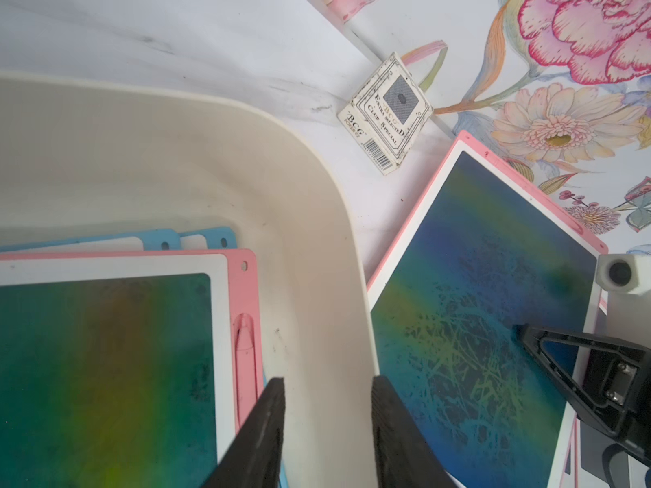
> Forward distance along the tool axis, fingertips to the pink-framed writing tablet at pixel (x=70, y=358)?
Approximately 1.2 cm.
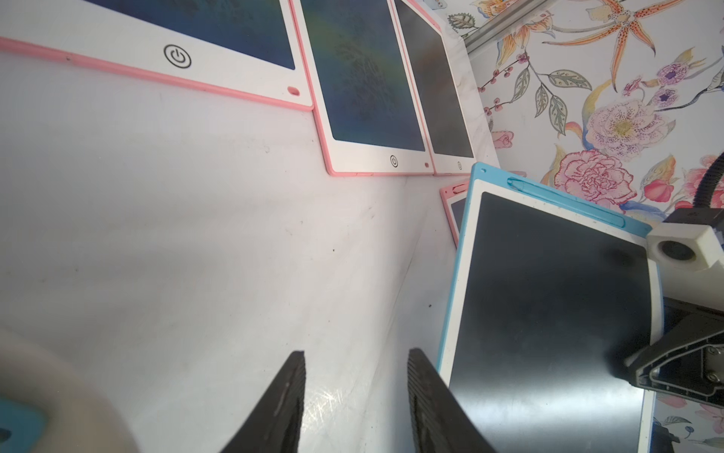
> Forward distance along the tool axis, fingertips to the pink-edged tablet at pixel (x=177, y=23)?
Approximately 11.6 cm.
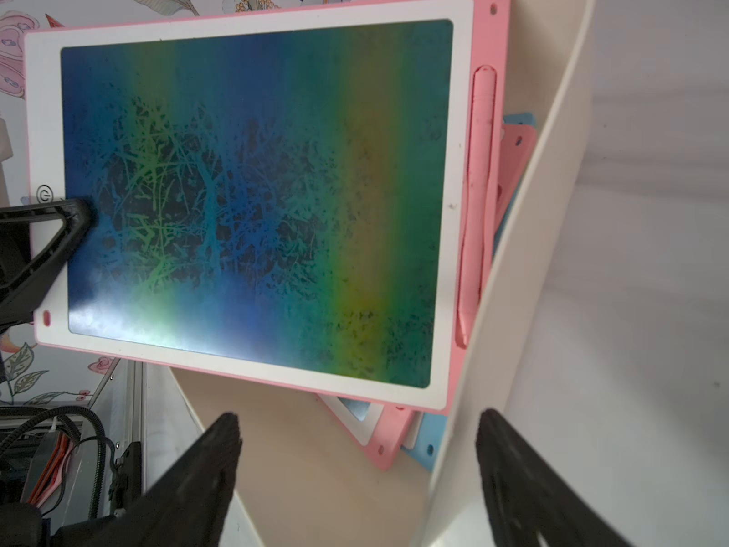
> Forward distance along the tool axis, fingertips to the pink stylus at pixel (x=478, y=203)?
Approximately 6.6 cm.
